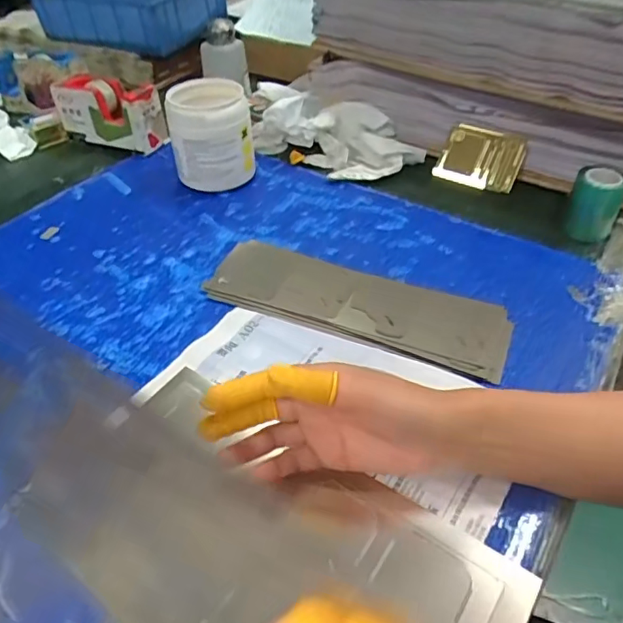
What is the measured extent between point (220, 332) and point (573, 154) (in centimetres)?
44.7

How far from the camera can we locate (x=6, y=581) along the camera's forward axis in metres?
0.264

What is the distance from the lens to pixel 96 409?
420 mm

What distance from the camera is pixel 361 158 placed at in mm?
663

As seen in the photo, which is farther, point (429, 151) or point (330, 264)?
point (429, 151)

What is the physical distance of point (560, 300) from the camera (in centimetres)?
50.0

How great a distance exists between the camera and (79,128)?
72.4cm

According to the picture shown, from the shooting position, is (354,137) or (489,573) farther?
(354,137)

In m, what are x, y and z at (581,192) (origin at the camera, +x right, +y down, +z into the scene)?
(0.280, -0.123, 0.554)

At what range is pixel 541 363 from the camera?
1.468 feet

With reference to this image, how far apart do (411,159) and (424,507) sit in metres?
0.457

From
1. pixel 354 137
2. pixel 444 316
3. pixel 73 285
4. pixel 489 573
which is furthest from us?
pixel 354 137

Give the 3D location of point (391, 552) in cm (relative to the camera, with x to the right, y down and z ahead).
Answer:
(5.0, 15.2, 33.6)

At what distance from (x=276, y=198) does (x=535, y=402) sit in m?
0.396

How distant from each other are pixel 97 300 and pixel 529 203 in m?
0.492

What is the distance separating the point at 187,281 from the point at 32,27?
2.288 ft

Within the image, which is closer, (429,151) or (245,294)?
(245,294)

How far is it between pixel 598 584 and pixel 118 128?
1.182m

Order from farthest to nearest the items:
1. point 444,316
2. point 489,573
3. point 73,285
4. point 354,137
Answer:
point 354,137 > point 73,285 > point 444,316 > point 489,573

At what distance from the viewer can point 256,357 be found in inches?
17.93

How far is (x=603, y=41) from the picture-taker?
52.3cm

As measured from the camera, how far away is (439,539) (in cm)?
34.0

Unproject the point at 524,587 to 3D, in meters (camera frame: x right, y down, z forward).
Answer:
(0.127, 0.165, 0.318)
